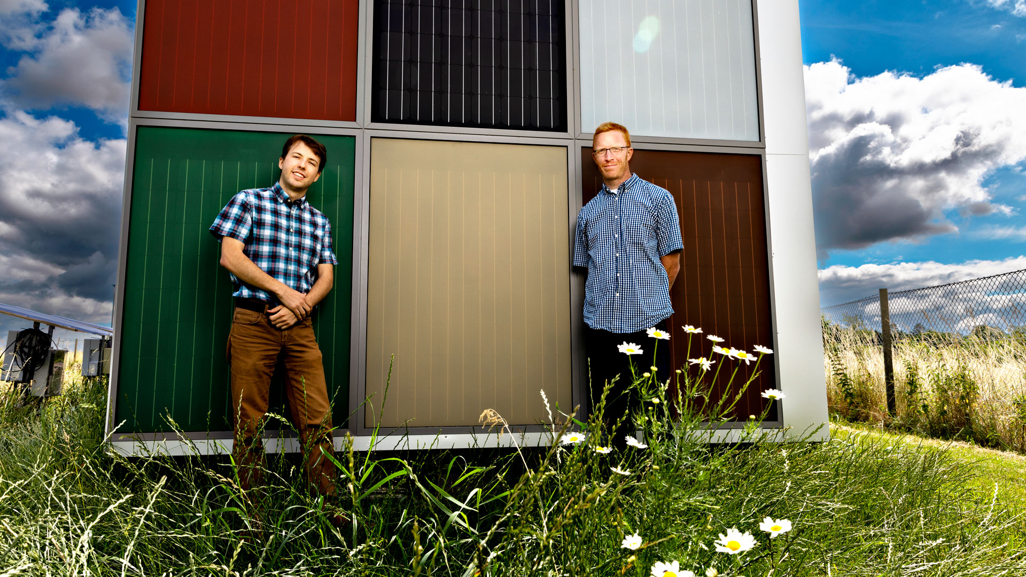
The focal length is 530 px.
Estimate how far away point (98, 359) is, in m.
5.195
